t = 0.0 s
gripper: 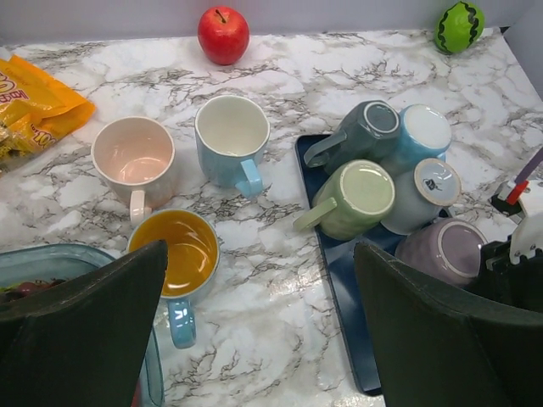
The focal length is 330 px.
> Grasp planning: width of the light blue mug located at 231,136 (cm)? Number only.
7.3
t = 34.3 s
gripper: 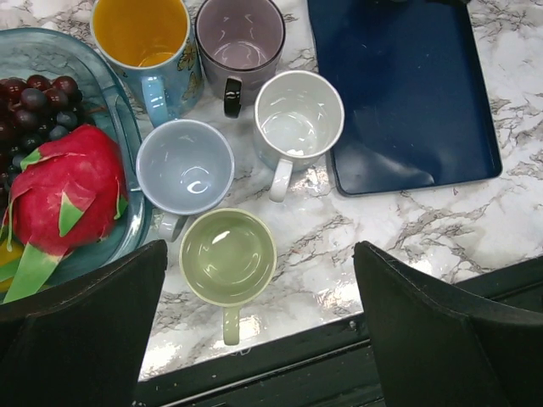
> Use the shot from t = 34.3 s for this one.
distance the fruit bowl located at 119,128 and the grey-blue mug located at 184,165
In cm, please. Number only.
7.4
